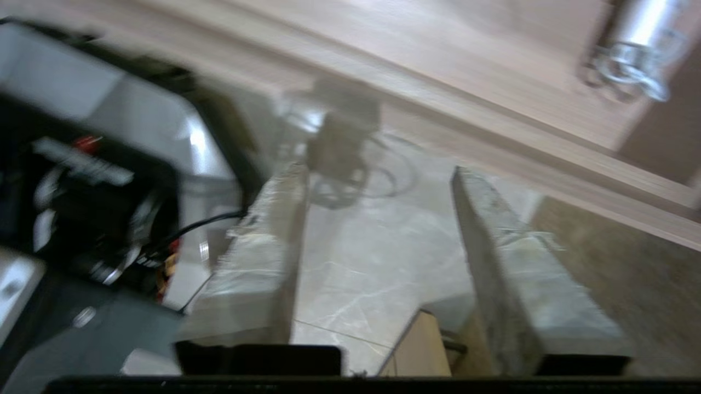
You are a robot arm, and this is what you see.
| how much farther the spot at pixel 263,114 is than the spot at pixel 154,96 | 0.241 m. |
| the spot at pixel 586,245 depth (from camera) | 0.608 m. |
| the spot at pixel 323,162 depth estimate | 0.732 m. |
| the spot at pixel 504,40 camera range | 0.416 m. |
